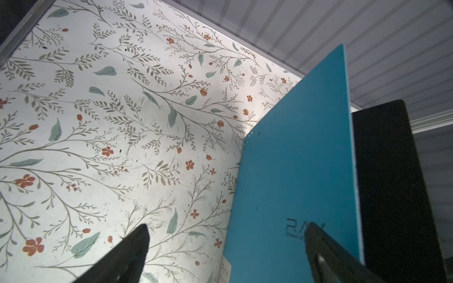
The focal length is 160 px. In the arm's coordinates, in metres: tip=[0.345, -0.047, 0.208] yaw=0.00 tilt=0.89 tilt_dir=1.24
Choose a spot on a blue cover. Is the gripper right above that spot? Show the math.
Blue cover: pixel (285, 195)
Where the gripper would land: (179, 215)
Gap right in the image ≈ 0.078 m
Gap up in the image ≈ 0.023 m
Image right, in the arm's axes = (cos(yaw), sin(yaw)) = (cos(0.00), sin(0.00)) = (1.000, 0.000)
Image up, in the arm's axes = (-sin(yaw), cos(yaw)) = (0.000, 1.000)
Move = gap right · image right + gap up · image up = 0.078 · (1.000, 0.000) + 0.023 · (0.000, 1.000) = (0.078, 0.023) m
New position = tip + move = (0.345, -0.047) + (0.078, 0.023) = (0.423, -0.024) m
Distance to move = √(0.078² + 0.023²) = 0.081 m
Lined up (within 0.02 m)? 0.081 ≥ 0.02, so no
